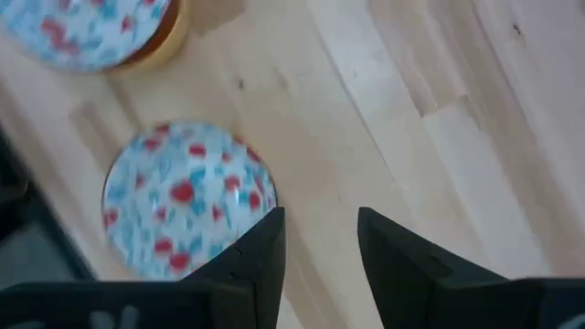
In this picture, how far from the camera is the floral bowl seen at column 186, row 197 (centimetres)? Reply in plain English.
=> In camera coordinates, the floral bowl seen at column 186, row 197 has a depth of 24.4 centimetres.
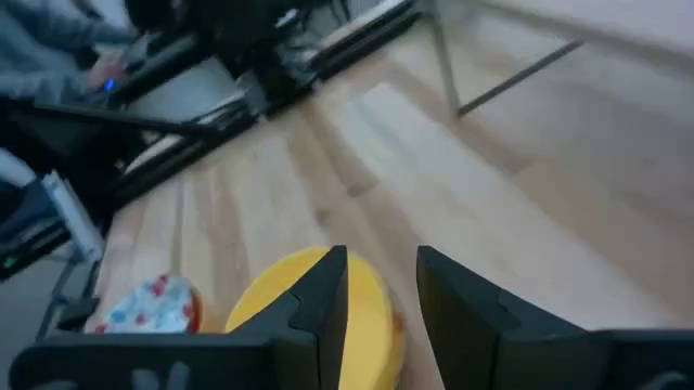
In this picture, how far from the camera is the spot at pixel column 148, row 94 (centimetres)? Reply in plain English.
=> In camera coordinates, the spot at pixel column 148, row 94 has a depth of 98.1 centimetres.
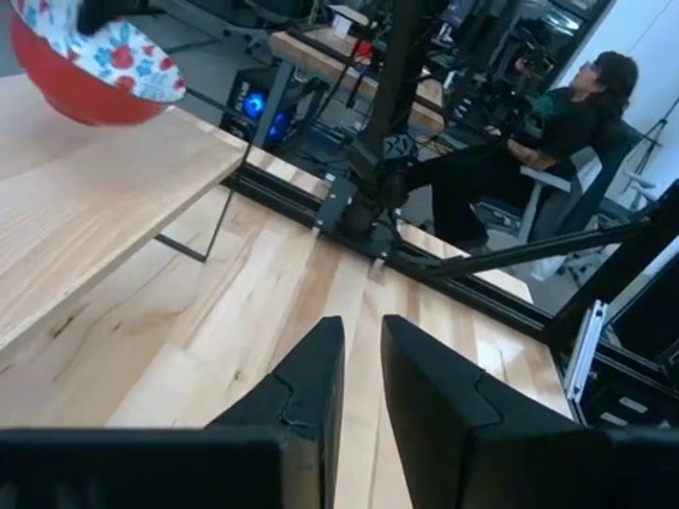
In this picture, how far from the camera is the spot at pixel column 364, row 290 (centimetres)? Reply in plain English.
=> In camera coordinates, the spot at pixel column 364, row 290 has a depth of 63.8 centimetres.
